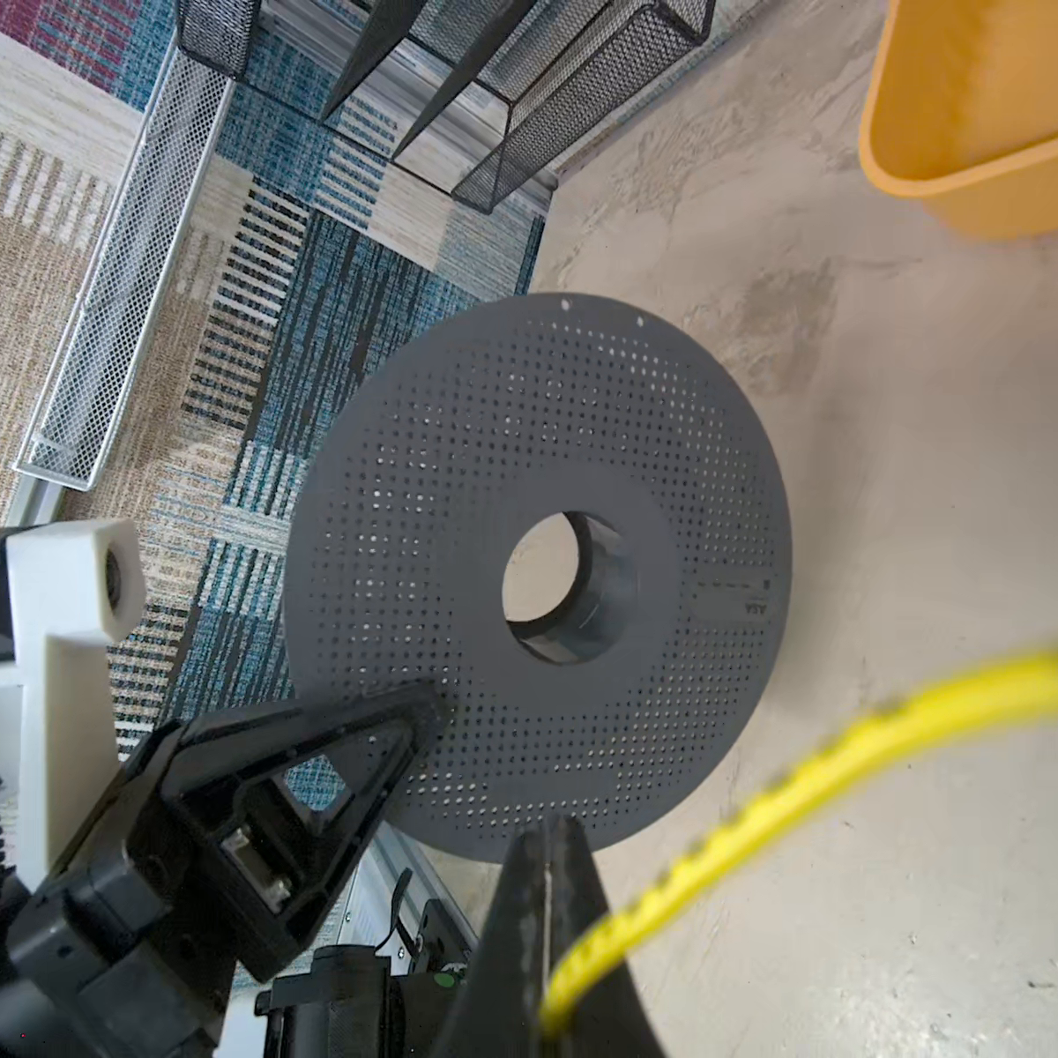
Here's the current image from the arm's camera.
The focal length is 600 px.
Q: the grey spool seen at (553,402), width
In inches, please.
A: Around 6.7 in
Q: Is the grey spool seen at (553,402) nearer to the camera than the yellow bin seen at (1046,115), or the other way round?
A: The grey spool
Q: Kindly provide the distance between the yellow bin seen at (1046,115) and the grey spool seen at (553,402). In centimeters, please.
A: Around 26.4 cm
